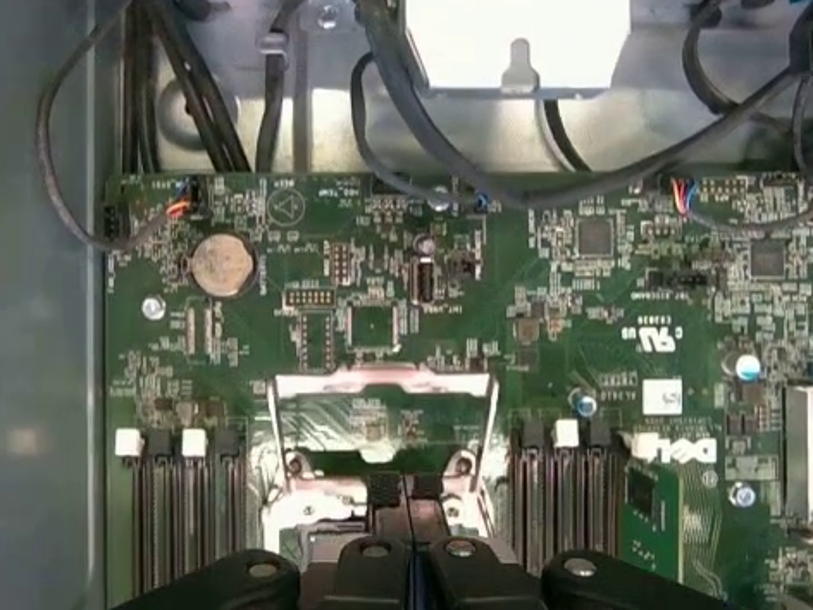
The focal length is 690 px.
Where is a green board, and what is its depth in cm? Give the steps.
Pixel: (603, 300)
Endpoints: (105, 385), (783, 406)
Apparent size = √((783 - 105)² + (406 - 385)²) = 678 px
True size ≈ 22.5 cm
Distance = focal length · true size / apparent size = 690 · 22.5 / 678 = 22.9 cm
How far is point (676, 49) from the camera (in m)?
0.24
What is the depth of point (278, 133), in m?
0.24
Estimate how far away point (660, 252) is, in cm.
22.6
